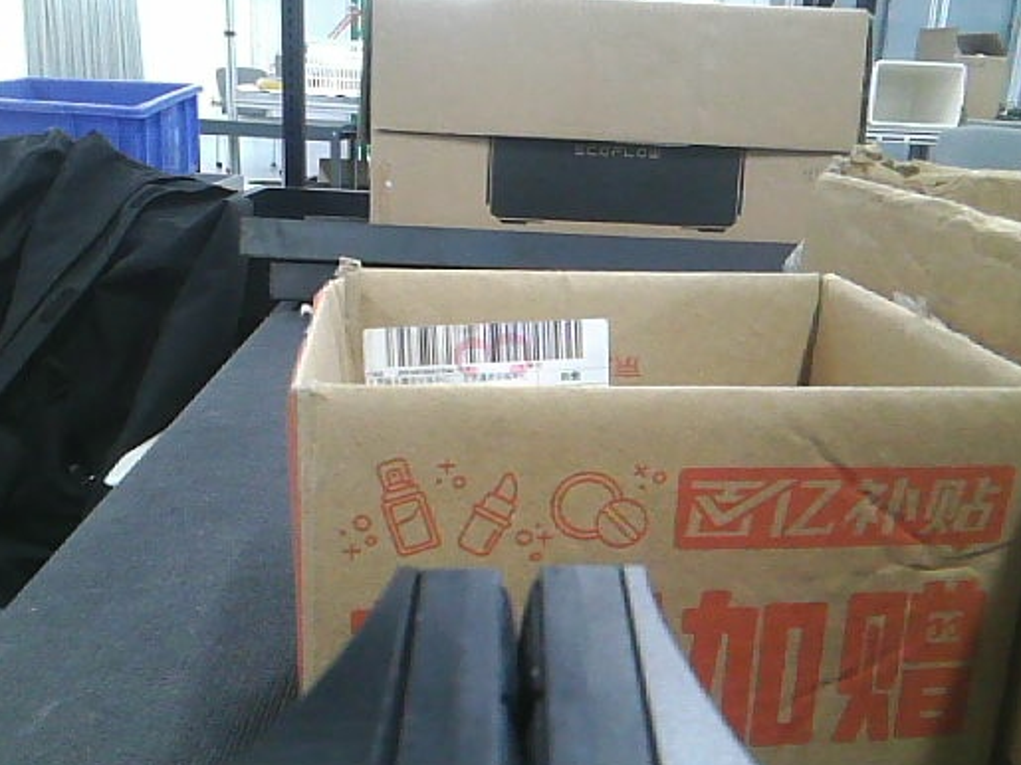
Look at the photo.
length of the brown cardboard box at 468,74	46 centimeters
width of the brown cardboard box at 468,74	20 centimeters
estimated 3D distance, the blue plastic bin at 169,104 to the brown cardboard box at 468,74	72 centimeters
